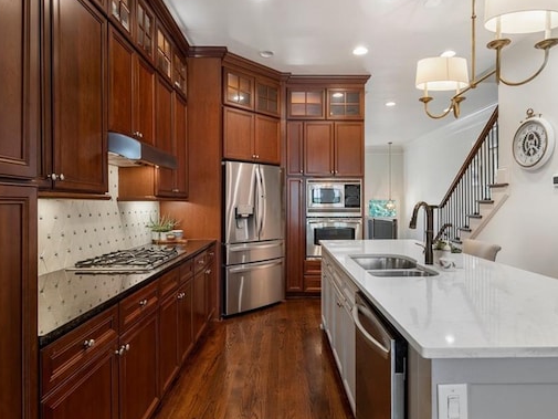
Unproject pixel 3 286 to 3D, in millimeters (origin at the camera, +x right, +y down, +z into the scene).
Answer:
(-749, 210, 972)

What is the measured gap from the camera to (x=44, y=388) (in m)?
1.12

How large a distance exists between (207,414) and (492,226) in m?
3.65

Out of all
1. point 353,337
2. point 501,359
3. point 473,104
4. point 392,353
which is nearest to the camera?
point 501,359

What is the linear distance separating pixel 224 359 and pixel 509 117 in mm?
3873

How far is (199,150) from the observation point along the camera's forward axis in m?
3.90

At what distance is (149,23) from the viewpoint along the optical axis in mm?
2820

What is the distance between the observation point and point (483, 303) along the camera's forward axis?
138cm

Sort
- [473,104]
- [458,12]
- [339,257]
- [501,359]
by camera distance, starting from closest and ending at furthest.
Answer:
[501,359], [339,257], [458,12], [473,104]

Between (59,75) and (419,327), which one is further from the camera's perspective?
(59,75)

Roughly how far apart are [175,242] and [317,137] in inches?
95.0

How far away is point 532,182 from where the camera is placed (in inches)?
137

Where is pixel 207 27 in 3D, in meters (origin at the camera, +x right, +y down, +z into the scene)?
(-0.70, -1.77, 3.40)

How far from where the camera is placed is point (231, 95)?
4033 mm

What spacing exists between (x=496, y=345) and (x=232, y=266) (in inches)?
125

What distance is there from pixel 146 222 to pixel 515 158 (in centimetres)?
390

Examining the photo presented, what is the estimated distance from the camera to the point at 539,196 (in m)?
3.38

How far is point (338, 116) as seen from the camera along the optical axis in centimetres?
480

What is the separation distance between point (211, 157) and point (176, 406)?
246cm

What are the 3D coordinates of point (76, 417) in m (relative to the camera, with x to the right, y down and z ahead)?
(-0.73, 0.75, 1.29)

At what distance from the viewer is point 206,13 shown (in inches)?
124

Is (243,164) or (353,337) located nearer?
(353,337)

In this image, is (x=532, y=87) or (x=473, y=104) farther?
(x=473, y=104)
